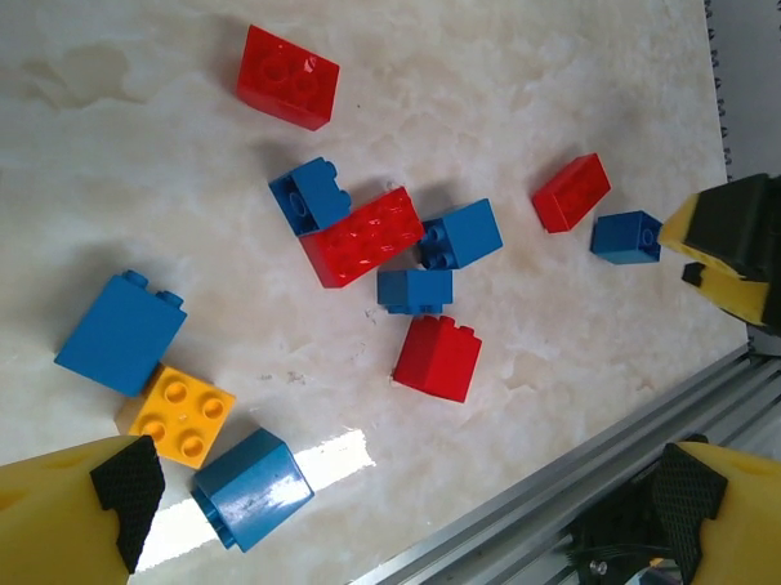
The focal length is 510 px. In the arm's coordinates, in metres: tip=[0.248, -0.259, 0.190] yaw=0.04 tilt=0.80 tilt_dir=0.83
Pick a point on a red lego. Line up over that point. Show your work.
Red lego: pixel (285, 81)
Spot straight below the gripper: (206, 385)
Gap right in the picture ~ 0.035 m
Gap up in the picture ~ 0.143 m
Picture right, in the arm's axes = (cos(yaw), sin(yaw)) = (cos(0.04), sin(0.04)) = (0.999, 0.040)
Picture up, in the arm's axes = (-sin(yaw), cos(yaw)) = (-0.040, 0.999)
Move = gap right * picture right + gap up * picture up = 0.035 * (0.999, 0.040) + 0.143 * (-0.040, 0.999) = (0.029, 0.144) m
Target = tip + move = (0.248, -0.259) + (0.029, 0.144) = (0.277, -0.115) m
Length of the move = sqrt(0.029**2 + 0.144**2) = 0.147 m
Lined up to begin with (within 0.02 m)? 0.147 >= 0.02, so no
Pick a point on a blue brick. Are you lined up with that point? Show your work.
Blue brick: pixel (311, 199)
Spot straight below the gripper: (206, 385)
Gap right in the picture ~ 0.045 m
Gap up in the picture ~ 0.085 m
Picture right, in the arm's axes = (cos(yaw), sin(yaw)) = (cos(0.04), sin(0.04)) = (0.999, 0.040)
Picture up, in the arm's axes = (-sin(yaw), cos(yaw)) = (-0.040, 0.999)
Move = gap right * picture right + gap up * picture up = 0.045 * (0.999, 0.040) + 0.085 * (-0.040, 0.999) = (0.042, 0.087) m
Target = tip + move = (0.248, -0.259) + (0.042, 0.087) = (0.290, -0.172) m
Length of the move = sqrt(0.042**2 + 0.087**2) = 0.097 m
Lined up (within 0.02 m)? 0.097 >= 0.02, so no
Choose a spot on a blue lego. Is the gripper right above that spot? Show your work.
Blue lego: pixel (119, 343)
Spot straight below the gripper: (206, 385)
Gap right in the picture ~ -0.031 m
Gap up in the picture ~ 0.017 m
Picture right, in the arm's axes = (cos(yaw), sin(yaw)) = (cos(0.04), sin(0.04)) = (0.999, 0.040)
Picture up, in the arm's axes = (-sin(yaw), cos(yaw)) = (-0.040, 0.999)
Move = gap right * picture right + gap up * picture up = -0.031 * (0.999, 0.040) + 0.017 * (-0.040, 0.999) = (-0.032, 0.016) m
Target = tip + move = (0.248, -0.259) + (-0.032, 0.016) = (0.216, -0.243) m
Length of the move = sqrt((-0.032)**2 + 0.016**2) = 0.036 m
Lined up (within 0.02 m)? 0.036 >= 0.02, so no
